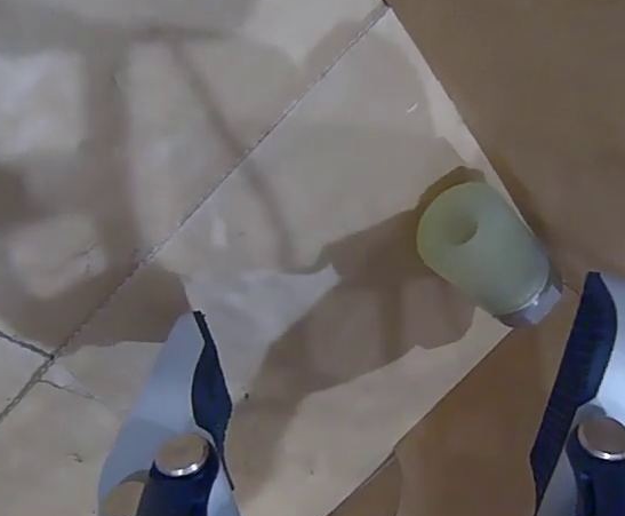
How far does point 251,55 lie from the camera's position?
119mm

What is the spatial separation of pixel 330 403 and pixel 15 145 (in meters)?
0.106

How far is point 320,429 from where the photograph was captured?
175mm

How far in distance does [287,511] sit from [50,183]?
13.0 cm

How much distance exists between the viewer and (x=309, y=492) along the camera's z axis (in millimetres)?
187

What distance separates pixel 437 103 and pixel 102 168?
0.249ft

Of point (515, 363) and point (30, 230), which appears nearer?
point (30, 230)

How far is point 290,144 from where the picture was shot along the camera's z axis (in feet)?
0.426

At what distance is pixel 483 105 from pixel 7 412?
12.9 cm

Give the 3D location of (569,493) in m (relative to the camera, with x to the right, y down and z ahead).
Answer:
(0.036, 0.035, 0.074)

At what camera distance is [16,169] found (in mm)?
115

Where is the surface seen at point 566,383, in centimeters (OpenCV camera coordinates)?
(4.4, 2.3, 9.2)

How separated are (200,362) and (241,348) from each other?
42 mm

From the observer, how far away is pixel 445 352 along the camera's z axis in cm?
17.9

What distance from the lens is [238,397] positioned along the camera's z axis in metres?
0.157

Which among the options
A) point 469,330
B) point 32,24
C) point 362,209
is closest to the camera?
point 32,24

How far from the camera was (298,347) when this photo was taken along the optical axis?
0.157 meters

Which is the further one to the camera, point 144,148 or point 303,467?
point 303,467

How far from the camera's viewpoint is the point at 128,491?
0.282ft

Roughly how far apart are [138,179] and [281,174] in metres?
0.030

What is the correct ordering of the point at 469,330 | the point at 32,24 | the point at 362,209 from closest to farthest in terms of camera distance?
the point at 32,24 → the point at 362,209 → the point at 469,330

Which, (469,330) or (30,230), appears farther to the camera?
(469,330)

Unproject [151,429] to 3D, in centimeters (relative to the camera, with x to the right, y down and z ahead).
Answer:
(-2.9, 3.0, 9.7)
